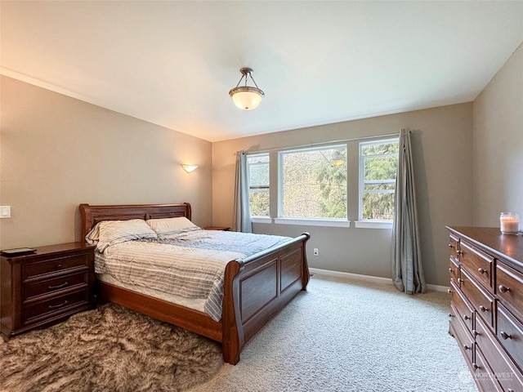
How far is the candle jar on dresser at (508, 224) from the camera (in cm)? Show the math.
Edges: (509, 212), (509, 234)
Actual size ≈ 16.0 cm
Size in pixels = 234 - 212 = 22 px
Focal length ≈ 240 px
Distance = focal length * actual size / size in pixels = 240 * 16.0 / 22 = 174.5 cm
